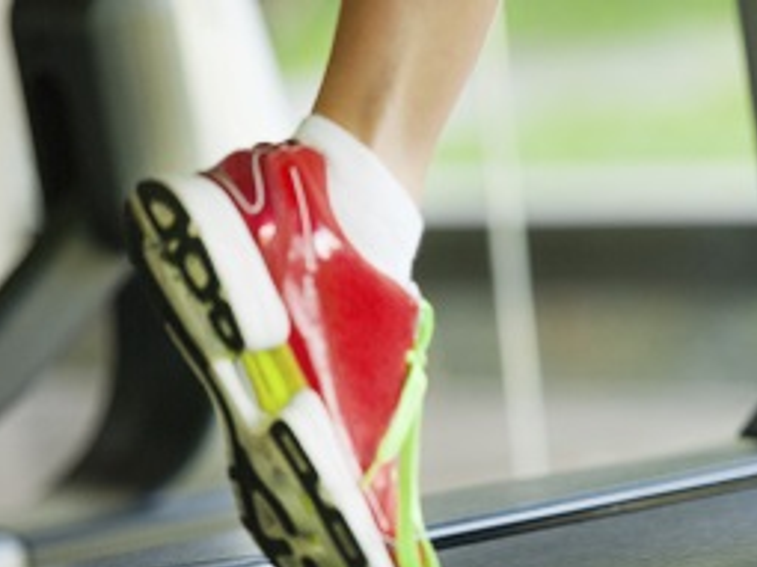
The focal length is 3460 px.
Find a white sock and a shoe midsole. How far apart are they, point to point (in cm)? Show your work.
White sock: at (366, 200), depth ≈ 171.2 cm
Shoe midsole: at (265, 363), depth ≈ 164.6 cm
Offset across the image ≈ 9.3 cm
Depth offset = 171.2 - 164.6 = 6.6 cm
Distance = sqrt(offset across the image^2 + depth offset^2) = sqrt(9.3^2 + 6.6^2) = 11.4 cm
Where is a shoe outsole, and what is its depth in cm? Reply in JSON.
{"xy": [274, 443], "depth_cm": 162.2}
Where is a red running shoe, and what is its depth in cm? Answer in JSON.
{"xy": [301, 381], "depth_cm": 164.5}
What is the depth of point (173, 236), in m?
1.637
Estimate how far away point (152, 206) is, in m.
1.644
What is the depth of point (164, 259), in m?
1.640
